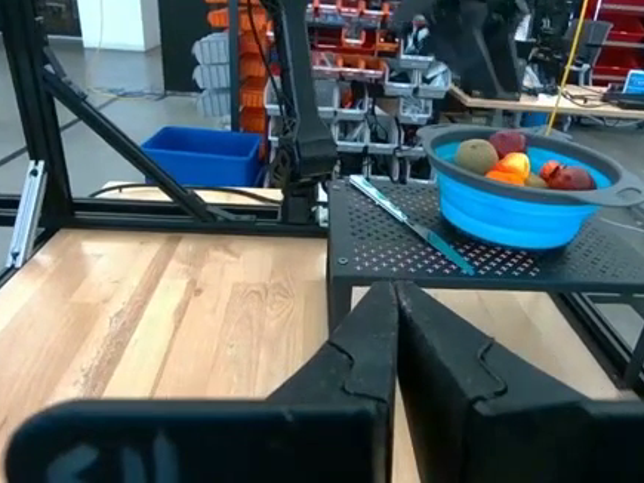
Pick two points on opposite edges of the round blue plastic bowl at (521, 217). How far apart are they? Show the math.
Real span ≈ 16.4 cm
Edge pixels: (436, 177), (624, 206)
Apparent span = √((624 - 436)² + (206 - 177)²) = 190 px
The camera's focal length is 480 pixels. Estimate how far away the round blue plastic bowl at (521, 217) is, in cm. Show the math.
Depth = focal length × real span / apparent span = 480 × 16.4 / 190 = 41.4 cm
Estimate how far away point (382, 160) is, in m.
2.452
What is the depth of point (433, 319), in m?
0.084
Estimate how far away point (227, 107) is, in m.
2.780
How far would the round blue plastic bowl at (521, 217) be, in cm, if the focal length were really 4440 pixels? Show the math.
Depth = focal length × real span / apparent span = 4440 × 16.4 / 190 = 383.2 cm
